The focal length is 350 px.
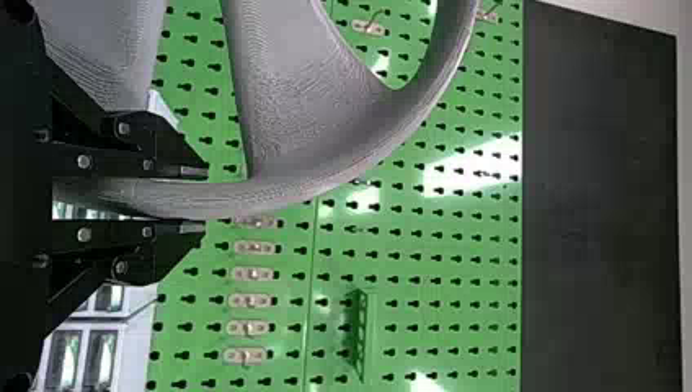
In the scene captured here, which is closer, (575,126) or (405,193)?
(405,193)

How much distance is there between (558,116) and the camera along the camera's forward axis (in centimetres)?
94.4

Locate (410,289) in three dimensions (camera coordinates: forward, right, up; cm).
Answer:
(73.1, 13.0, -18.8)

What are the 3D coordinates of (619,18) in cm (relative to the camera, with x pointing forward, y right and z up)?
(102.6, 80.0, 53.2)

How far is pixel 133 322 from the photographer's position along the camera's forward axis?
0.497 meters

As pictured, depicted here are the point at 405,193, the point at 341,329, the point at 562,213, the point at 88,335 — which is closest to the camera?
the point at 88,335

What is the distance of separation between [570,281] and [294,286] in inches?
28.64

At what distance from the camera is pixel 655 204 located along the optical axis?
1007 mm

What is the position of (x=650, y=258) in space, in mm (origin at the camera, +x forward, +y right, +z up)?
(986, 857, -168)

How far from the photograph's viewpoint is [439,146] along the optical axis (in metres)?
0.791

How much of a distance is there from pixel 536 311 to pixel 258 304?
0.683 metres

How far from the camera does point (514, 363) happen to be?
77.5 centimetres

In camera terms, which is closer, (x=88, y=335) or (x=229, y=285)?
(x=88, y=335)

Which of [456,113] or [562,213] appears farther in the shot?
[562,213]

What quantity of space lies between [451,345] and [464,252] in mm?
198

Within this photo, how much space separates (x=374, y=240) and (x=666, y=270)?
0.908 meters

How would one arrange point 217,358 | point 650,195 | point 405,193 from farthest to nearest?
1. point 650,195
2. point 405,193
3. point 217,358

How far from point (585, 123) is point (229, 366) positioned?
106.2 centimetres

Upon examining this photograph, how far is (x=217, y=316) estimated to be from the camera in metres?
0.634

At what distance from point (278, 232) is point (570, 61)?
3.018 ft

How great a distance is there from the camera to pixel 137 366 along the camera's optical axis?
53.8 cm

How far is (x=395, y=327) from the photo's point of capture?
71.7 centimetres

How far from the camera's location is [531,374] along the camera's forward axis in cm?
85.3
